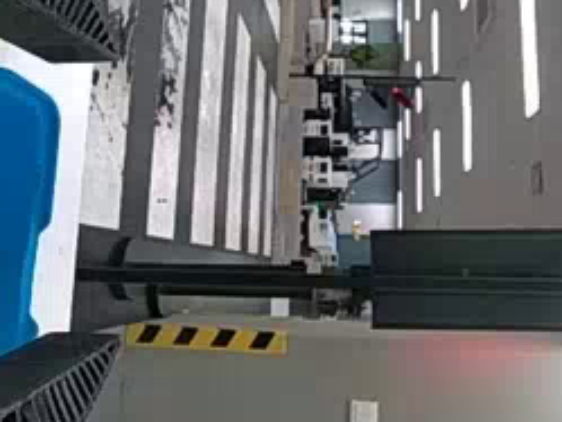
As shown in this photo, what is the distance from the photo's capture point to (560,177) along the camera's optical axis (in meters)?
3.504

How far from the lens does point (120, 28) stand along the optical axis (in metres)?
2.347

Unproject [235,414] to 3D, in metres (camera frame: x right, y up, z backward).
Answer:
(-0.210, -0.951, -2.330)

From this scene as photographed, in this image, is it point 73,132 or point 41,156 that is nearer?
point 41,156

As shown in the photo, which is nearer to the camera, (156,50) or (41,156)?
(41,156)

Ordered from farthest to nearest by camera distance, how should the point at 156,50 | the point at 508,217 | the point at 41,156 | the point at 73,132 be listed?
the point at 508,217 → the point at 156,50 → the point at 73,132 → the point at 41,156

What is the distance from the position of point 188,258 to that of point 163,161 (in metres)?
0.758

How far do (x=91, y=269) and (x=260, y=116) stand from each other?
3820 mm

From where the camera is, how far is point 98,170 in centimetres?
219.4

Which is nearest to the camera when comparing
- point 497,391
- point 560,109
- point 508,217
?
point 497,391

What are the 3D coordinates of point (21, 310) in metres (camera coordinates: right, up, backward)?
(-0.221, -0.085, -0.426)

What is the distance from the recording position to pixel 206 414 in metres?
2.351

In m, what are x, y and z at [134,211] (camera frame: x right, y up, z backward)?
(-0.756, 0.002, -2.556)

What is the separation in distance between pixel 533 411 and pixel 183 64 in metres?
2.714

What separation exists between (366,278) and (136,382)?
141.3cm

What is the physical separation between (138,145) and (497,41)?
404.0 centimetres

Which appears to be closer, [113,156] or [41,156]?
[41,156]

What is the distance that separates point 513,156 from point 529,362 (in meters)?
2.694

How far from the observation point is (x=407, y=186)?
21.281 feet

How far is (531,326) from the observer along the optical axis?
156.6cm

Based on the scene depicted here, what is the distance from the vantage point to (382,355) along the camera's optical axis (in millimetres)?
2269

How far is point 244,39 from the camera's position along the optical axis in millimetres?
4569

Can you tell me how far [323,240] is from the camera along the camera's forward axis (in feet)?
22.274
